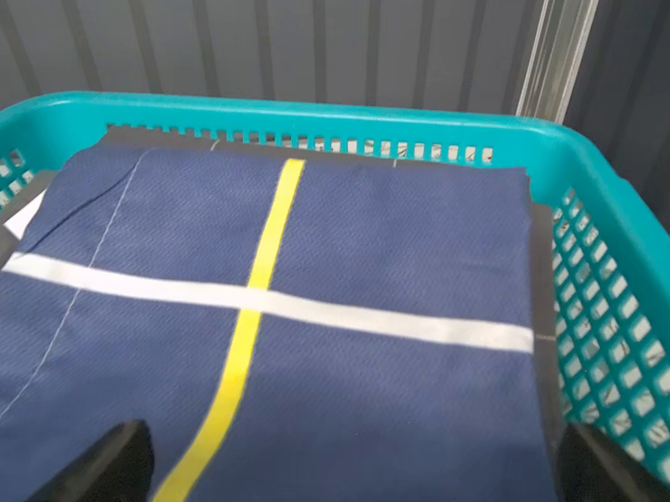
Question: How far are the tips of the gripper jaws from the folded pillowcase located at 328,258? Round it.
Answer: 9 centimetres.

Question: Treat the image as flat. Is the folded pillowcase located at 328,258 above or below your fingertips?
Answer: Above.

